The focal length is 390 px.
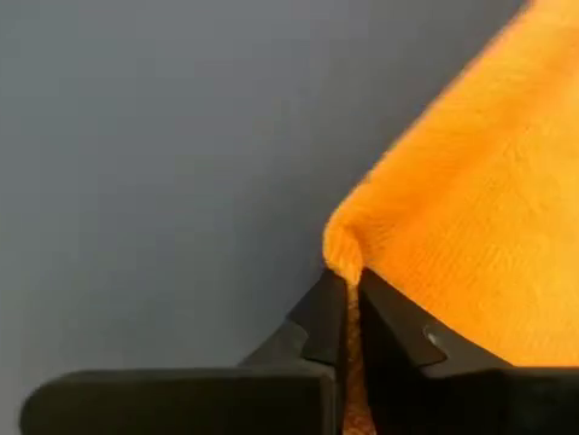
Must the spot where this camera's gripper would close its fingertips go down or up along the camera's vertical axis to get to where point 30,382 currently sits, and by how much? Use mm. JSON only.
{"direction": "down", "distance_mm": 29}

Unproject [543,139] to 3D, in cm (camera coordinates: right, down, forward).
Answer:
(7.6, -2.3, 11.2)

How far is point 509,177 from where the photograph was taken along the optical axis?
0.368 ft

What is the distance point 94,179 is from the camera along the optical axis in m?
0.12

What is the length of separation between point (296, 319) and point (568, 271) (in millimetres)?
90

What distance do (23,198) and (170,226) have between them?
44 mm

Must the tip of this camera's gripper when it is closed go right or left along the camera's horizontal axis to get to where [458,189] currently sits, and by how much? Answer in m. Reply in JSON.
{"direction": "right", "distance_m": 0.033}

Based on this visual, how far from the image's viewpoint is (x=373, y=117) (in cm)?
12.0

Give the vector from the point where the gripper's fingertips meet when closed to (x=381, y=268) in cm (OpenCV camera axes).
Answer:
(1.0, -0.5, 0.4)

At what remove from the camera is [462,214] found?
0.11m

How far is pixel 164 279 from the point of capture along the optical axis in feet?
0.39

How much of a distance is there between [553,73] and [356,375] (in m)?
0.10

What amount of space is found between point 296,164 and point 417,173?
0.04 m

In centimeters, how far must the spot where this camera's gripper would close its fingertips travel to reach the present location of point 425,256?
2.5

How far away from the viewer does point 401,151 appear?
114 mm

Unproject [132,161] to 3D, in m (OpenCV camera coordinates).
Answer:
(-0.047, -0.017, 0.120)

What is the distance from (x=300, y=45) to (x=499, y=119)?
0.211ft

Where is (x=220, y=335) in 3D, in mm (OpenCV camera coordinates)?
(-21, 35, 119)

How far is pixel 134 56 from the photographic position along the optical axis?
12.1 cm

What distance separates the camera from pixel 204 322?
11.9cm

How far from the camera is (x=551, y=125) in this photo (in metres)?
0.11

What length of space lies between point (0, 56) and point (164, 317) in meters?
0.09
